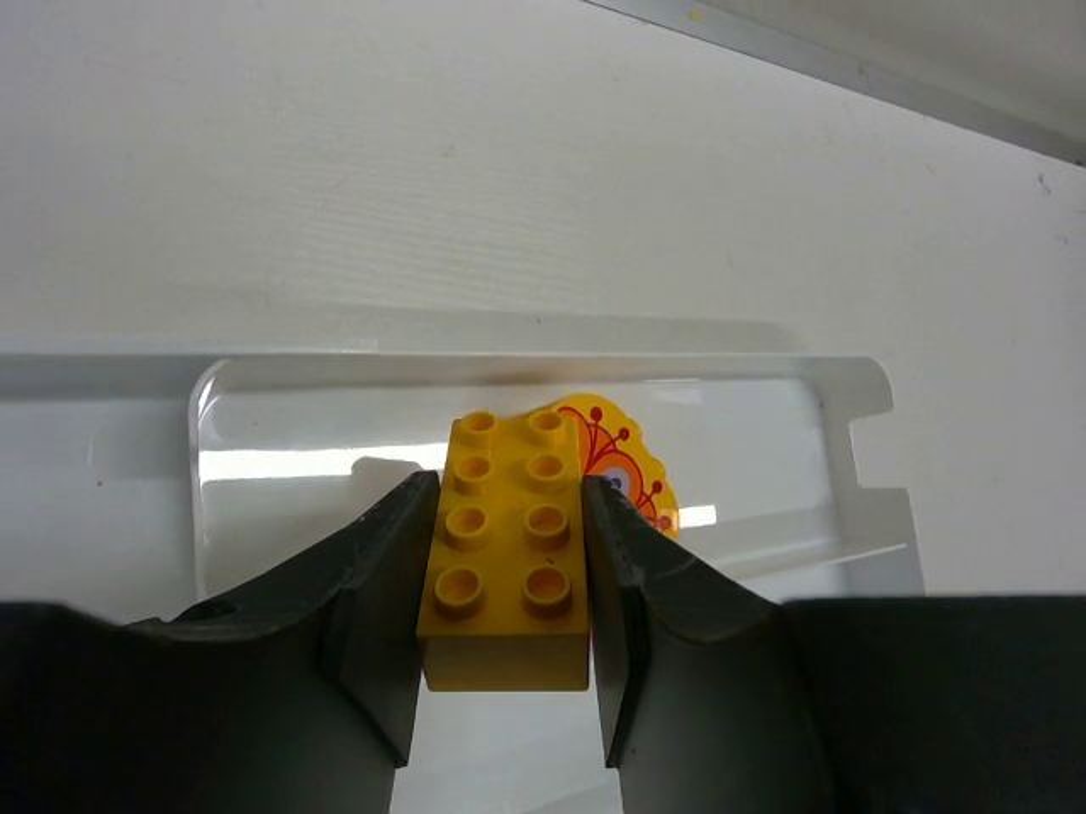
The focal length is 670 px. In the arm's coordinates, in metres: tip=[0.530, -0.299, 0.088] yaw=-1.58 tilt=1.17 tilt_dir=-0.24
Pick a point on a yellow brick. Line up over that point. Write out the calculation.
Yellow brick: at (504, 594)
Spot straight below the gripper: (520, 488)
Error right in the image ~ -0.014 m
Error up in the image ~ -0.022 m
Image right, in the arm's axes = (cos(yaw), sin(yaw)) = (cos(-1.58), sin(-1.58)) = (-0.009, -1.000)
Image up, in the arm's axes = (-sin(yaw), cos(yaw)) = (1.000, -0.009)
Move = error right * image right + error up * image up = -0.014 * (-0.009, -1.000) + (-0.022) * (1.000, -0.009) = (-0.022, 0.014) m
New position = tip + move = (0.530, -0.299) + (-0.022, 0.014) = (0.508, -0.285) m
Length of the move = sqrt((-0.022)**2 + 0.014**2) = 0.026 m
Lined up to begin with (within 0.02 m)? 0.026 >= 0.02, so no
